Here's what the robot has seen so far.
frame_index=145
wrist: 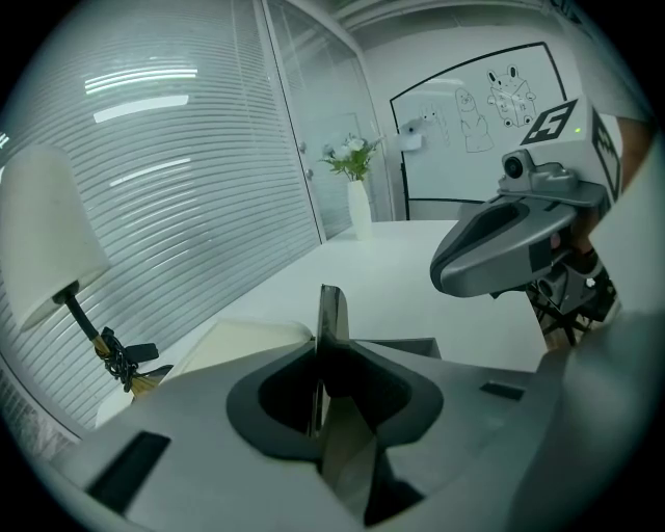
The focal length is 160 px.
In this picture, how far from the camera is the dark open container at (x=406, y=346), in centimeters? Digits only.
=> 12.3
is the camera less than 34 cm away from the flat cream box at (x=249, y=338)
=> yep
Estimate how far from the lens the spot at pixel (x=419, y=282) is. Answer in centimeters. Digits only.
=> 27.7
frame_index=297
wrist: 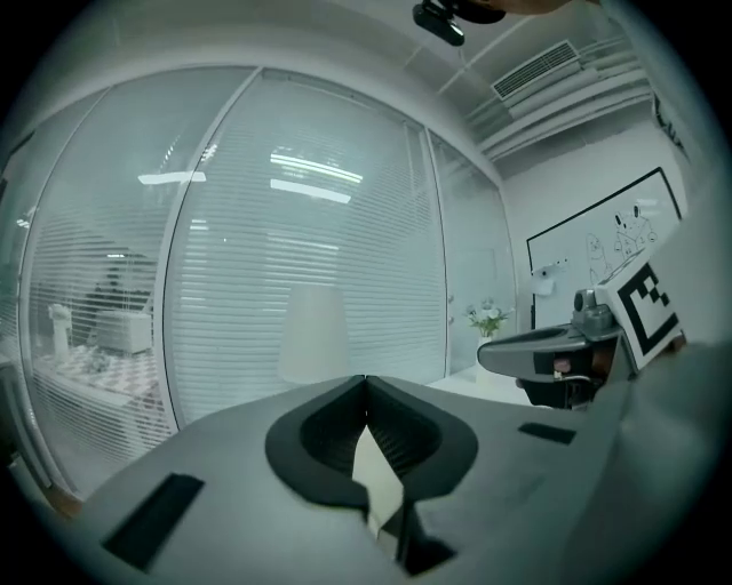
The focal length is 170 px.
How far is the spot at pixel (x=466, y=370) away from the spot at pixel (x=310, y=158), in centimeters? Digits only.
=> 120.4
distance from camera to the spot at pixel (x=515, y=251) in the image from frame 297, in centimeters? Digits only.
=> 127.4
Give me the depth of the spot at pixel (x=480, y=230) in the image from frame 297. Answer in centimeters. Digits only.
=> 102.9
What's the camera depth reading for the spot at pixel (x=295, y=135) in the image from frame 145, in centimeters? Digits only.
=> 47.3
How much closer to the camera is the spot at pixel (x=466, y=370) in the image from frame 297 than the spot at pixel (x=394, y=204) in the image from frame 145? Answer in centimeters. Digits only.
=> 58.6
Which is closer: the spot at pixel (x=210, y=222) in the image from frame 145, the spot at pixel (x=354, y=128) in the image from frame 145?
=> spot at pixel (x=210, y=222) in the image from frame 145
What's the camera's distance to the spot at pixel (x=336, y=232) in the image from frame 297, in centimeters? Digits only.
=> 56.8
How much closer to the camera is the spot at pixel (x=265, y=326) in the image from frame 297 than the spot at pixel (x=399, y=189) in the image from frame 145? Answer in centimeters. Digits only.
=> 81.0
